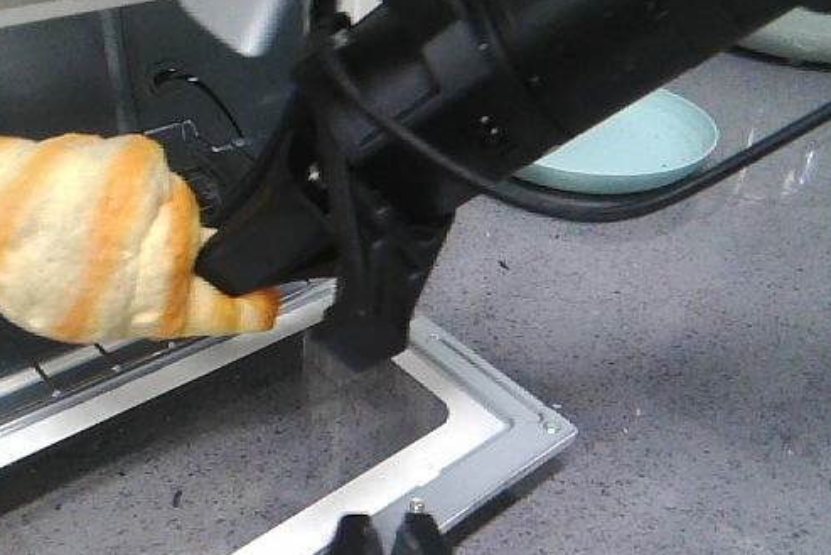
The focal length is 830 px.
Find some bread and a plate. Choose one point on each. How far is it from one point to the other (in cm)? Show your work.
Bread: at (75, 231), depth ≈ 26.4 cm
Plate: at (659, 139), depth ≈ 66.3 cm
Difference in the image plane ≈ 33.8 cm
Depth difference = 66.3 - 26.4 = 39.9 cm
Distance = sqrt(difference in the image plane^2 + depth difference^2) = sqrt(33.8^2 + 39.9^2) = 52.3 cm
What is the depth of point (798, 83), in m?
0.766
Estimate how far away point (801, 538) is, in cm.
35.4
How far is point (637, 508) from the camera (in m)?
0.365
